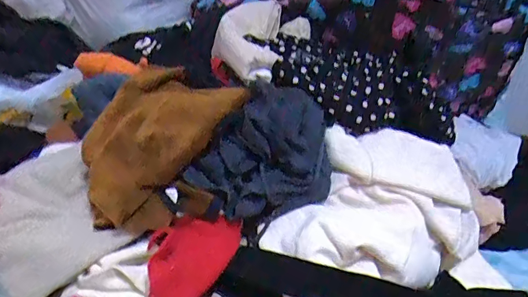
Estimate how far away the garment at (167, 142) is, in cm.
65.6
